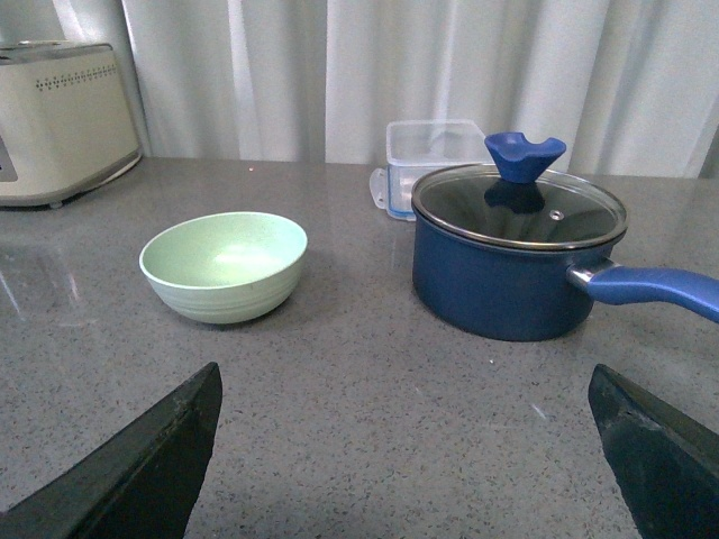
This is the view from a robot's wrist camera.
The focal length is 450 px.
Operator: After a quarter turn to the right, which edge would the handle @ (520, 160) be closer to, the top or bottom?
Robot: bottom
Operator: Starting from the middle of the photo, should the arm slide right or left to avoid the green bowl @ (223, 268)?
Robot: right
